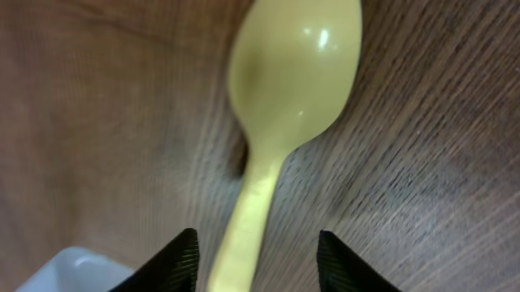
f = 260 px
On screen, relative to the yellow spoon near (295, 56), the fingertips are lower.
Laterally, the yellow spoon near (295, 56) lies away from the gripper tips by 10 mm right.
